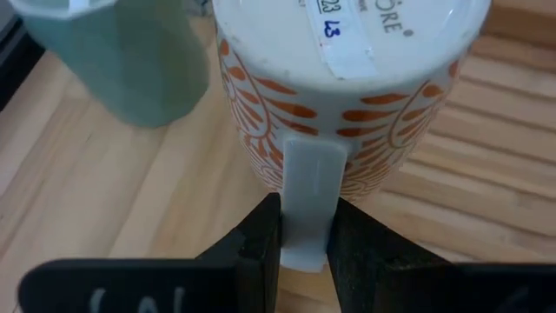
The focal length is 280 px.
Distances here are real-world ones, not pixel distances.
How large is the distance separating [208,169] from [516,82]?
0.257 meters

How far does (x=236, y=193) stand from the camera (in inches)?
7.73

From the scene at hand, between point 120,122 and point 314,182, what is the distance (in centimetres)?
18.7

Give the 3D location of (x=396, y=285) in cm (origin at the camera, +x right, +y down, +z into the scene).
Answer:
(2.2, 2.4, 5.3)

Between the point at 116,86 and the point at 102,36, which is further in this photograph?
the point at 116,86

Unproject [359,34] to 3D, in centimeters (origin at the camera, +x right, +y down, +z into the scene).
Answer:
(1.9, -3.0, 6.8)

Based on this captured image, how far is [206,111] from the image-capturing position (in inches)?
8.58

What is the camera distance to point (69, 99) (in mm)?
217

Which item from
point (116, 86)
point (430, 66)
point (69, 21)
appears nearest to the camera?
point (430, 66)

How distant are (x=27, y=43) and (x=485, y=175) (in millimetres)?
368

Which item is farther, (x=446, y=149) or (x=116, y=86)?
(x=446, y=149)

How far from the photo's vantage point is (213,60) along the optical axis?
0.768 ft

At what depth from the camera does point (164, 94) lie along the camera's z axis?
19.1 cm

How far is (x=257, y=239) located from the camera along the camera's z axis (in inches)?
2.70

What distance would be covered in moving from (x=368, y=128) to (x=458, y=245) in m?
0.163

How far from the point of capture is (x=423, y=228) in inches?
7.57

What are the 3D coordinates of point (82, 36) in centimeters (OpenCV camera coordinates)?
(-9.9, -6.2, 13.9)

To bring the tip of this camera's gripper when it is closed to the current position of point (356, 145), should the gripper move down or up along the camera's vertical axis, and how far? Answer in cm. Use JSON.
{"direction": "up", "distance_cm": 2.3}

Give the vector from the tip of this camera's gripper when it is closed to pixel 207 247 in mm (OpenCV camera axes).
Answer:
(-58, 38, 75)

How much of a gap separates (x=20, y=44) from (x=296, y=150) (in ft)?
0.873

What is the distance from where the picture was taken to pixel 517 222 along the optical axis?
19.4 centimetres

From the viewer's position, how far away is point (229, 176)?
0.201 meters

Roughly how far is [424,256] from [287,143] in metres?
0.043

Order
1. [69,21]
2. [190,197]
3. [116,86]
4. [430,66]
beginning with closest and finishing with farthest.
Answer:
[430,66]
[69,21]
[116,86]
[190,197]

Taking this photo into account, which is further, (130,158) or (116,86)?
(130,158)

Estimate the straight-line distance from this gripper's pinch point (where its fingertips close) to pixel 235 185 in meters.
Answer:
0.098

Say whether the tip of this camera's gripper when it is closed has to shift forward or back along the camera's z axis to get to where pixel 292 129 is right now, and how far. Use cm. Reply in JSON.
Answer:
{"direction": "back", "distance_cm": 3.0}
